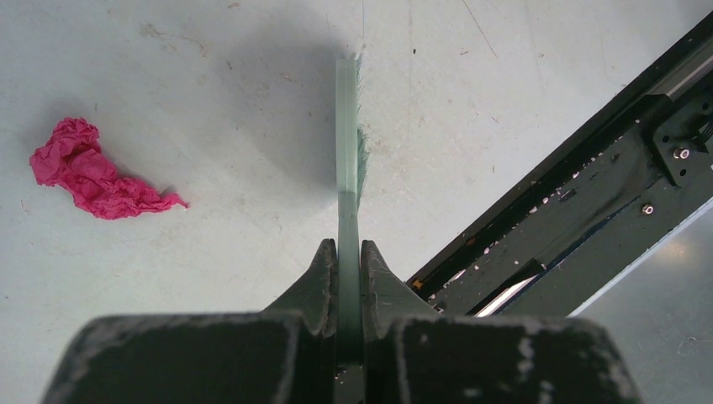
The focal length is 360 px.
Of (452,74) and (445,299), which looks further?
(445,299)

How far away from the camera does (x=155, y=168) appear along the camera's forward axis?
258 millimetres

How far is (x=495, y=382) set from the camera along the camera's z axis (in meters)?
0.03

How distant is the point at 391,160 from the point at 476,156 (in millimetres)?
71

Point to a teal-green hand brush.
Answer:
[346,126]

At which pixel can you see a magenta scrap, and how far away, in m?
(92, 172), 0.238 m

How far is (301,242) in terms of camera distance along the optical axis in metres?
0.29

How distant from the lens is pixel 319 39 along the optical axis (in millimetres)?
250

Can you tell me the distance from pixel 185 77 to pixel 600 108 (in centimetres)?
32.6

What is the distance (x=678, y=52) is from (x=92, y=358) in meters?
0.42

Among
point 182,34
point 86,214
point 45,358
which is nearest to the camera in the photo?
point 182,34

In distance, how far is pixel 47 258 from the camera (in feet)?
0.87

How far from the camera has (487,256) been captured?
32.2cm

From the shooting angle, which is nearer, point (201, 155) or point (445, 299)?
point (201, 155)

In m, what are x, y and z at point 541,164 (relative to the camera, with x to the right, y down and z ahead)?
(0.156, -0.033, 0.306)

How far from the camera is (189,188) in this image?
0.872 feet

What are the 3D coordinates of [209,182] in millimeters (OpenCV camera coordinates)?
(-110, -16, 267)

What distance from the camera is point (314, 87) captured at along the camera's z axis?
0.26m

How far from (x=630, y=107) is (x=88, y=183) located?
432 millimetres
